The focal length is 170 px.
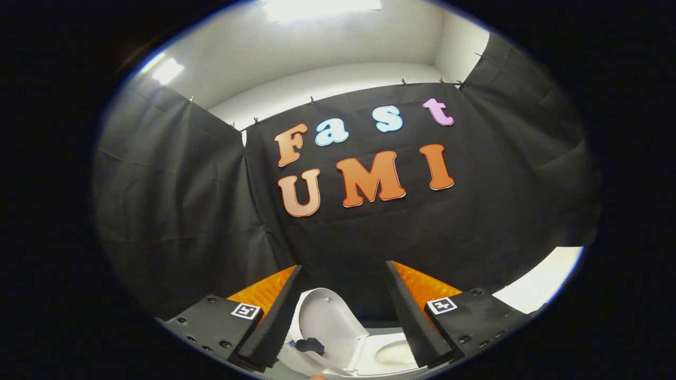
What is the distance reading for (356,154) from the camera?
1090 mm

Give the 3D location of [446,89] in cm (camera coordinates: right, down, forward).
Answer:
(91.0, -108.8, 103.0)

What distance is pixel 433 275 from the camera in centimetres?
87.9

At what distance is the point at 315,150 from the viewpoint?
1161mm

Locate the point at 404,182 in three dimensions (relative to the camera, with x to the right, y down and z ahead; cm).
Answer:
(37.3, -9.9, 101.1)

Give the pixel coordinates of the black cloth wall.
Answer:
[174, 211]

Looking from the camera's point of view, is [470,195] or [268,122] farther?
[268,122]

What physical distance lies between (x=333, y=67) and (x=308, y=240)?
212.8cm

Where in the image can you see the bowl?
[393,354]

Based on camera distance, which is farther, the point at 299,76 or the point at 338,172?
the point at 299,76

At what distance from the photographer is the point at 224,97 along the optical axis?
176.1 cm

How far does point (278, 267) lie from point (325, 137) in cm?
110.0

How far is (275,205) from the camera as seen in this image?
3.887 ft

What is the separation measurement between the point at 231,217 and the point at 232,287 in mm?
531

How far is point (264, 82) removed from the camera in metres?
1.717

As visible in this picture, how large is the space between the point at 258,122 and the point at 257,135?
207mm

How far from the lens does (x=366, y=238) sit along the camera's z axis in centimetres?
101.5

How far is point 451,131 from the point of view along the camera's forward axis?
0.981 meters
